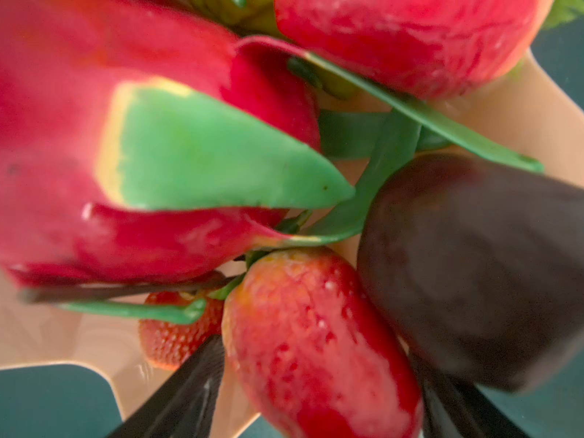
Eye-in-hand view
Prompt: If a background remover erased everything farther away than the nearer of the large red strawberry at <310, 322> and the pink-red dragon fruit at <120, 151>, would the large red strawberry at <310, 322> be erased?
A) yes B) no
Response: A)

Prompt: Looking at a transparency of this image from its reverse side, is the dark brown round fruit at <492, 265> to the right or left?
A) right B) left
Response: B)

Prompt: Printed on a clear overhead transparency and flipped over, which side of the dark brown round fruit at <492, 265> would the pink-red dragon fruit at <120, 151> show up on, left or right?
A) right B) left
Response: A)

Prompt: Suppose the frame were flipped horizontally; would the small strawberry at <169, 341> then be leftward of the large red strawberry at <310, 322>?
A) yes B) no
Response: B)

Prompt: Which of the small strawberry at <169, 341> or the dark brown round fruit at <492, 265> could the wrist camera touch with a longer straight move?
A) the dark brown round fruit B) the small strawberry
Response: B)

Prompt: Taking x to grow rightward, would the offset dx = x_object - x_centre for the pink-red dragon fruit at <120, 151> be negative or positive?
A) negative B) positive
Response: A)

